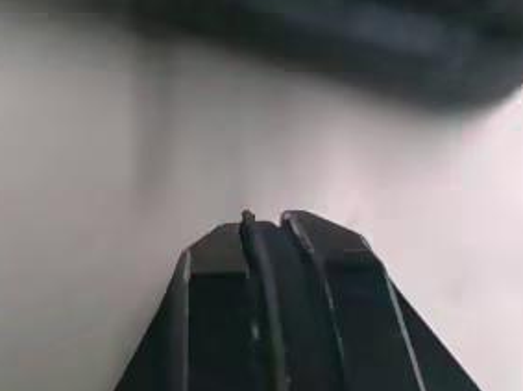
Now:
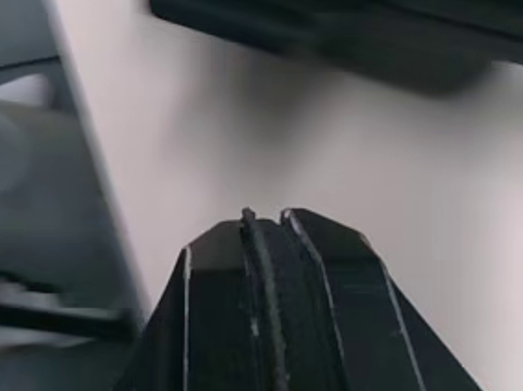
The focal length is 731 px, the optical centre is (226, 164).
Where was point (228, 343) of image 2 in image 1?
on the gripper
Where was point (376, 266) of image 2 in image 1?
on the gripper
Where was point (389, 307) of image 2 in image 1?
on the gripper
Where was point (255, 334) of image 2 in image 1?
on the gripper
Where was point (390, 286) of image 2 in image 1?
on the gripper
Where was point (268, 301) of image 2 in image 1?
on the gripper
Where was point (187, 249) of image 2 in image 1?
on the gripper
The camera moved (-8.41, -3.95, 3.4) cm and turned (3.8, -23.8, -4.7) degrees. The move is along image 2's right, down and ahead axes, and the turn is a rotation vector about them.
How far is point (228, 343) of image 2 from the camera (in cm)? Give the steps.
Same point in image 1: it moves with the camera, so can't triangulate
Estimated depth ~ 6.6 cm
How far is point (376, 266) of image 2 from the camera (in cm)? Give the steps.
Same point in image 1: it moves with the camera, so can't triangulate
Estimated depth ~ 7.5 cm
